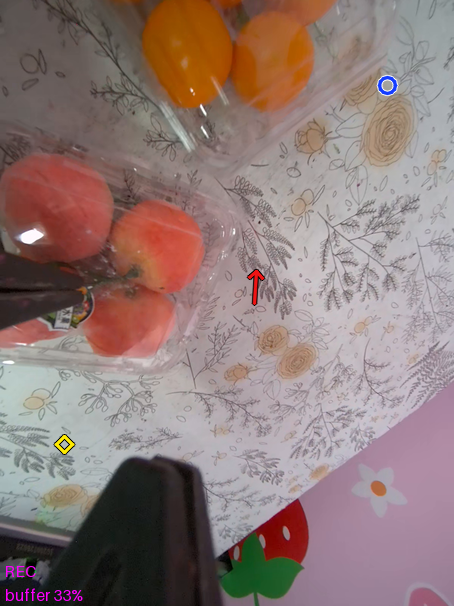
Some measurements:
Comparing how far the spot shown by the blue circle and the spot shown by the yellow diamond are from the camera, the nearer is the spot shown by the blue circle.
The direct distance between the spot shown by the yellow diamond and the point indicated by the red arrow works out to 17.9 cm.
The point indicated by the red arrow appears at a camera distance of 17.4 cm.
